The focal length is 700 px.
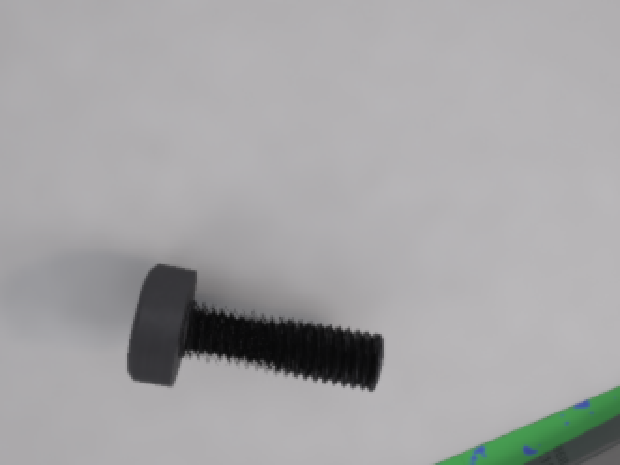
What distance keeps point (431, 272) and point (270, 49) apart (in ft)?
0.240

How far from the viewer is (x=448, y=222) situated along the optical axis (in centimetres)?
18.4

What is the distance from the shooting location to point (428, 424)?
0.708ft

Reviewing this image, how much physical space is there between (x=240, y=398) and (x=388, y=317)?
0.052m

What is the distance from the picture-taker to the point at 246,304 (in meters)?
0.197

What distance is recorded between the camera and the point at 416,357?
0.669 feet

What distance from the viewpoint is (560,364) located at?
204mm

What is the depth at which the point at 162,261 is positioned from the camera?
191mm

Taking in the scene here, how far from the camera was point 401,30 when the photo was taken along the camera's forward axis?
16.1 cm

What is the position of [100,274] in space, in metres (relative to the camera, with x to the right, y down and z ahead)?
(-0.057, 0.012, 0.193)

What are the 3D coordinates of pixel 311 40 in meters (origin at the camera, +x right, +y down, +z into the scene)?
(0.000, -0.044, 0.163)

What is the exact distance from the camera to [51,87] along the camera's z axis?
169mm
